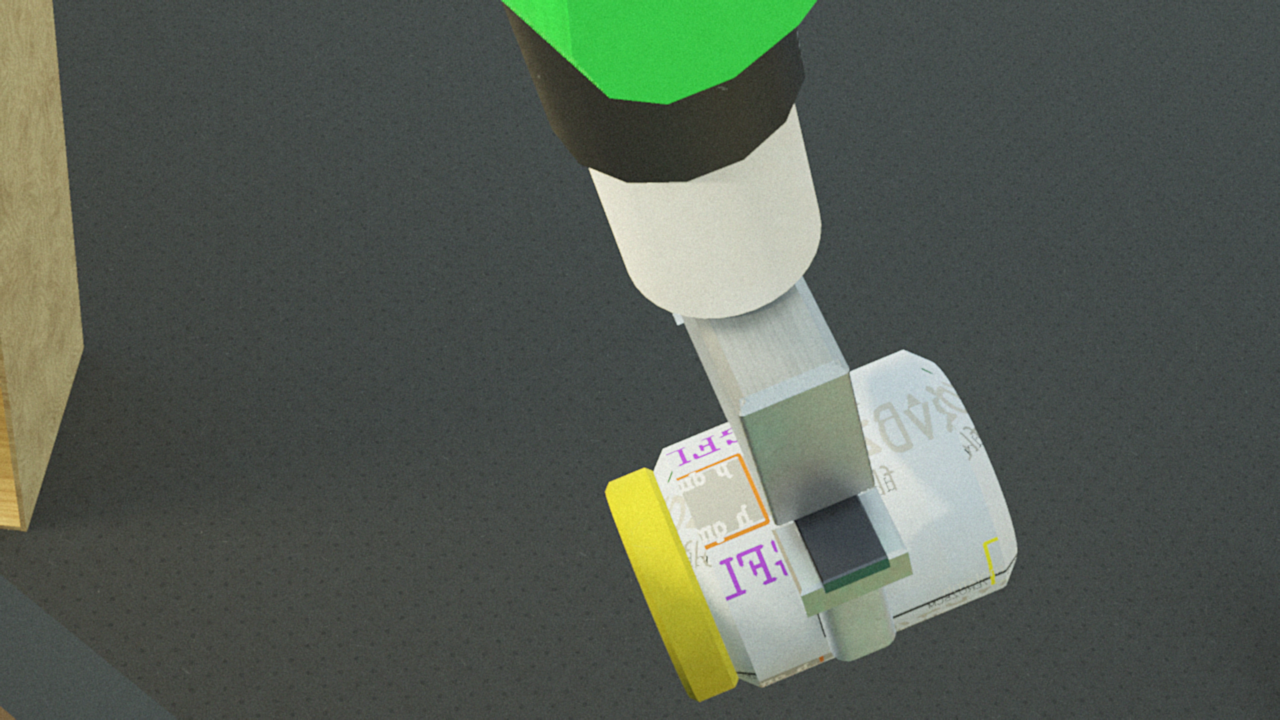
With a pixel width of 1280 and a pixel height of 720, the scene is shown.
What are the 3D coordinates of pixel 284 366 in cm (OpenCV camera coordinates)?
(-36.6, 0.7, 195.1)

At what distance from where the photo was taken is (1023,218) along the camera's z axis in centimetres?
229.6

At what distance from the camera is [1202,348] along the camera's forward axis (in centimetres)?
217.7

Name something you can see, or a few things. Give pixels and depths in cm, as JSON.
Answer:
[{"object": "jar", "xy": [738, 567], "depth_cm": 50.9}]

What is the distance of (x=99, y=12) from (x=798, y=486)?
205.3 cm

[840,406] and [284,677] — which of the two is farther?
[284,677]

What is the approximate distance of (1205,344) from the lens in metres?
2.183

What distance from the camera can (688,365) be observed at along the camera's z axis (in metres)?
2.037

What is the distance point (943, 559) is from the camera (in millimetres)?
514

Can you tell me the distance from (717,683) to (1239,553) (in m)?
1.559

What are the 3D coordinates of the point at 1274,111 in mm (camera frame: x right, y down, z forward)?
(849, -333, 2533)

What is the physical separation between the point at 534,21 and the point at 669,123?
52mm

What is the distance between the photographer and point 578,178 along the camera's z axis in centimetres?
222.8

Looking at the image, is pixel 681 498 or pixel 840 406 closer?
pixel 840 406

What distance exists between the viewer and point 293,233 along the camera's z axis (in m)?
2.092

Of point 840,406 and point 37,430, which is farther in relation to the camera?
point 37,430

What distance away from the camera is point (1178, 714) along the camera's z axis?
1.804 m

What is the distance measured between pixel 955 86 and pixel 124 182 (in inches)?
41.76
